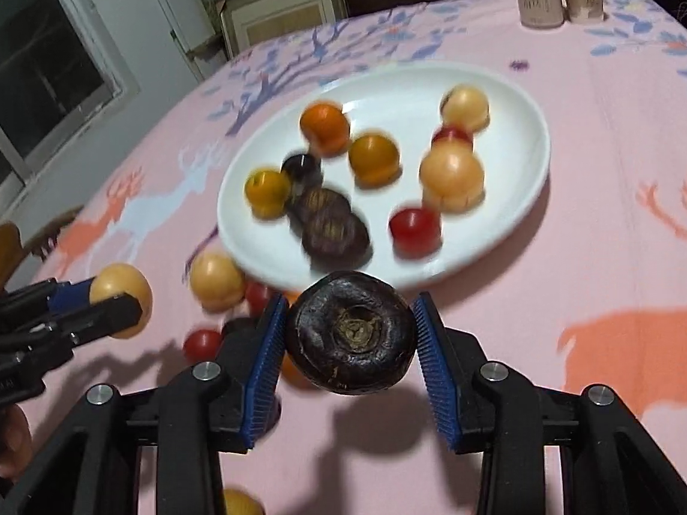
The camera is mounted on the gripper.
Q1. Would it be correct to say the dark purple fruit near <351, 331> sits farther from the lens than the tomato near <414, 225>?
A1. No.

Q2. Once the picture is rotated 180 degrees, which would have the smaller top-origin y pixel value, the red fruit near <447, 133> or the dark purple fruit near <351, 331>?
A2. The dark purple fruit.

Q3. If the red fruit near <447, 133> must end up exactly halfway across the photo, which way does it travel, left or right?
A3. Left.

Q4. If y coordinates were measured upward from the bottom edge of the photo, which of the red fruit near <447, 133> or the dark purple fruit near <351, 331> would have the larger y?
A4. The red fruit.

